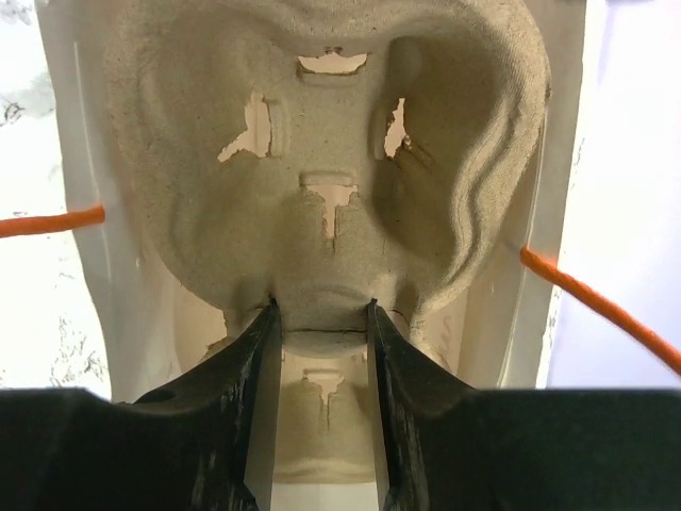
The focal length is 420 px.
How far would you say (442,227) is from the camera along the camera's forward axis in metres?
0.130

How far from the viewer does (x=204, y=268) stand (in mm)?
131

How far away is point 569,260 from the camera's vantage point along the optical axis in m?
0.593

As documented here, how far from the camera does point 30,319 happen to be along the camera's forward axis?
0.315 metres

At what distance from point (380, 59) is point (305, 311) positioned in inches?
3.32

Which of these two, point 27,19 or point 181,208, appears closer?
point 181,208

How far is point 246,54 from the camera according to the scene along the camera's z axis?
12.0cm

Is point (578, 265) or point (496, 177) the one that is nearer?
point (496, 177)

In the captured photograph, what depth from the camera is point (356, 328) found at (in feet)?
0.478

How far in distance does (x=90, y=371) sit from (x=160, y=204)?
307mm

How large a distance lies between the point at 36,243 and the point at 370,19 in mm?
312

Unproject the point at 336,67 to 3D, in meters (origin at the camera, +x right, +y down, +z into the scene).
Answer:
(-0.002, -0.060, 0.131)

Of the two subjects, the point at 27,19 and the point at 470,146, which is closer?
the point at 470,146

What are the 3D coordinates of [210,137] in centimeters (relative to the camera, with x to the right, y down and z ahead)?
(-3.8, -3.4, 12.0)

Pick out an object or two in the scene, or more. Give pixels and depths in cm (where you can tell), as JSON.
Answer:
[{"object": "bag", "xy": [75, 213]}, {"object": "pulp cup carrier", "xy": [319, 128], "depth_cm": 14.1}]

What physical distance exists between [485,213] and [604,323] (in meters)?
0.555

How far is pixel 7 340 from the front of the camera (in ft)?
1.028

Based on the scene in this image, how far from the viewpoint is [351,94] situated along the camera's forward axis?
0.136 meters
